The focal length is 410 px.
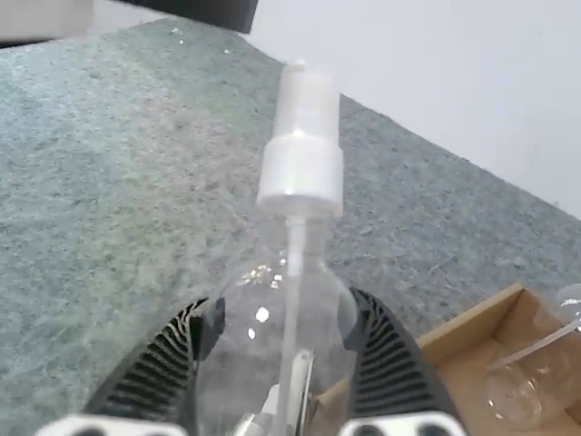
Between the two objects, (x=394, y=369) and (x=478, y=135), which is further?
(x=478, y=135)

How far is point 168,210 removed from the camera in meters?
0.31

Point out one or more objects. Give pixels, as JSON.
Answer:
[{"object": "clear bottle", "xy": [250, 313]}]

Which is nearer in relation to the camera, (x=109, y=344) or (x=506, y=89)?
(x=109, y=344)

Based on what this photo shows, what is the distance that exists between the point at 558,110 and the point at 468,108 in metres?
0.08

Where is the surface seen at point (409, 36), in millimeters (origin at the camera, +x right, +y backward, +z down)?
(118, -436, -193)

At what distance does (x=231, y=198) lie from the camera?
329mm

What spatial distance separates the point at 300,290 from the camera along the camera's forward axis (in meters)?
0.11

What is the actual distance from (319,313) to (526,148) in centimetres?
39.3

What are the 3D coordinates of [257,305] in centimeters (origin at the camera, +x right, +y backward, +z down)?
(-1.1, -10.7, 2.3)

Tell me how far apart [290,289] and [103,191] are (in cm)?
26.3

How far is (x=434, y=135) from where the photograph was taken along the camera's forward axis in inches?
18.44

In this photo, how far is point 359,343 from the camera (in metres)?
0.11

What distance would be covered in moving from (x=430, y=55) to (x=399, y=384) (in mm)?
418

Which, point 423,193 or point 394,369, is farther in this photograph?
point 423,193

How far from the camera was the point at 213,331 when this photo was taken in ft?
0.36

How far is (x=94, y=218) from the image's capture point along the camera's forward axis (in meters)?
0.30

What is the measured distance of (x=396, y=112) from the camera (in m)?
0.48
